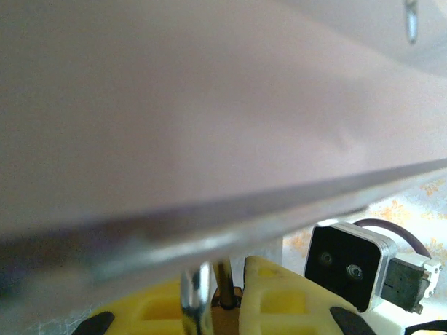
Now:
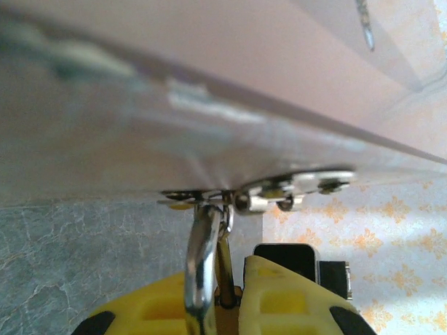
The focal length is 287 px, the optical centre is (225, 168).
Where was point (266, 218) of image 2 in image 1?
hidden
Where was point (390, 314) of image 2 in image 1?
hidden
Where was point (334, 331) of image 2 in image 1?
on the gripper
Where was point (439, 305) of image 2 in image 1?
out of view
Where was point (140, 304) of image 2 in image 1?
on the gripper
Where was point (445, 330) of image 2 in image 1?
out of view
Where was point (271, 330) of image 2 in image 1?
on the gripper
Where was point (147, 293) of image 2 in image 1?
on the gripper
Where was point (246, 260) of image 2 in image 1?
on the gripper
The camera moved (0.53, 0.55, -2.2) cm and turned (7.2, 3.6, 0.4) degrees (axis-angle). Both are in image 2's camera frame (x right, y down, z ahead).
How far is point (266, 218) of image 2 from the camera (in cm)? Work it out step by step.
Match in image 1: hidden, so can't triangulate
Depth ~ 69.4 cm
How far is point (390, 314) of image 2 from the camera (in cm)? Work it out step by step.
Match in image 1: hidden, so can't triangulate
Depth ~ 55.4 cm
